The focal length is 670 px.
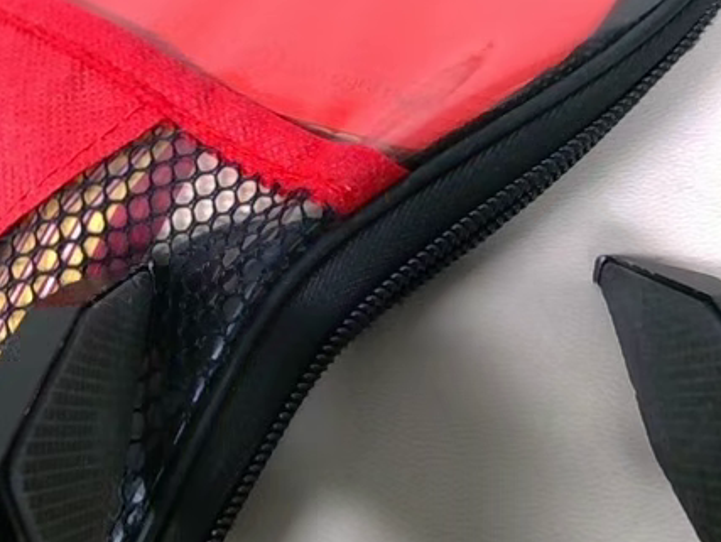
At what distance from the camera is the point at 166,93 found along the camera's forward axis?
4.14 inches

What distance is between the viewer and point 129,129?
0.350ft

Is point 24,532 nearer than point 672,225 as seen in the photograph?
Yes

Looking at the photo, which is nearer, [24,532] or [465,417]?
[24,532]

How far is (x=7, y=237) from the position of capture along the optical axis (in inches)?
4.22

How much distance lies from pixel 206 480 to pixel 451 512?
1.54 inches

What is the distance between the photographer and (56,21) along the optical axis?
0.119 metres

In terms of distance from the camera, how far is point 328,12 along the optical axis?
106mm

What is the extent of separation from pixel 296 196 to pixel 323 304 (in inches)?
0.63

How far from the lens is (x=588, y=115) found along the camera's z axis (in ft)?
0.305

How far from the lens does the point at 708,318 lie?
79 millimetres

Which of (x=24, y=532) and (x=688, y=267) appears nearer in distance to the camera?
(x=24, y=532)

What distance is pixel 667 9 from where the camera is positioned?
0.097 metres

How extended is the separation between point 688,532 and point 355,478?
48mm

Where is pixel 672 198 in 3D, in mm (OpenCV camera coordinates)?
(50, -12, 110)

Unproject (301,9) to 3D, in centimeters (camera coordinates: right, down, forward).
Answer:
(-1.0, -4.4, 10.7)

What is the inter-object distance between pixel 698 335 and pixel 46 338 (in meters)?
0.074

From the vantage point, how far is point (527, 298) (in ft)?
0.365

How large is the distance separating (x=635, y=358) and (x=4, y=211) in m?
0.102

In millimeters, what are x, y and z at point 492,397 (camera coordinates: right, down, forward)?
(21, 20, 108)
